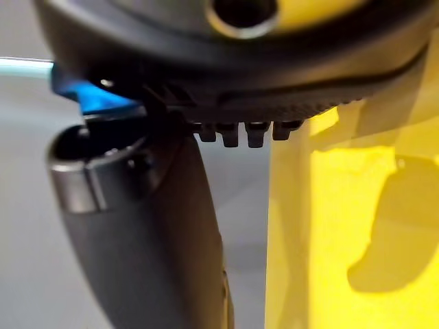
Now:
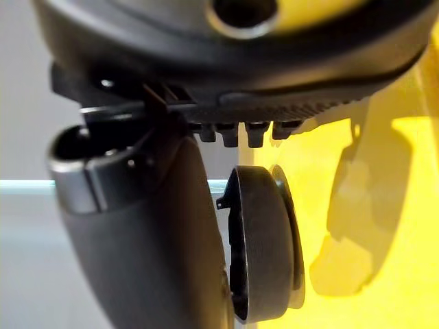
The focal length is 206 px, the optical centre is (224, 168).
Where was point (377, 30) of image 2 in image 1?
on the gripper
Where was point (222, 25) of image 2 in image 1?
moved
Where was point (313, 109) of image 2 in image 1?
on the gripper
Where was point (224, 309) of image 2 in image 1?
on the gripper
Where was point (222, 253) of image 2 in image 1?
on the gripper
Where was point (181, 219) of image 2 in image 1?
on the gripper
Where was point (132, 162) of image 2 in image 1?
on the gripper
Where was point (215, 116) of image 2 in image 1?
on the gripper
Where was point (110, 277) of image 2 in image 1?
on the gripper
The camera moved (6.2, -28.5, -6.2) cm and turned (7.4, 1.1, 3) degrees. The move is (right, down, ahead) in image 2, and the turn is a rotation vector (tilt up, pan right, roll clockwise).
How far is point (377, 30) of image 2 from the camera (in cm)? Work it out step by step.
Same point in image 1: it moves with the camera, so can't triangulate
Estimated depth ≈ 4.1 cm
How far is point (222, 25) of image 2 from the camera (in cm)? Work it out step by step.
Same point in image 1: it moved, so can't triangulate
Estimated depth ≈ 4.1 cm
